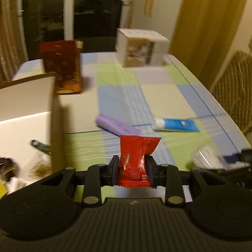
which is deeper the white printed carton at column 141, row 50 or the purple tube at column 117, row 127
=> the white printed carton
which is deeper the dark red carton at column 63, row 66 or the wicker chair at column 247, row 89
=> the wicker chair
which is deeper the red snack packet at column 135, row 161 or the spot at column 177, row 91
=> the spot at column 177, row 91
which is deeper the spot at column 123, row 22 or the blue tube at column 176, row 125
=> the spot at column 123, row 22
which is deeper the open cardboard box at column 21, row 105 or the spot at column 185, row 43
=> the spot at column 185, row 43
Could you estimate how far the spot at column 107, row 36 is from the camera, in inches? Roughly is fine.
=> 59 in
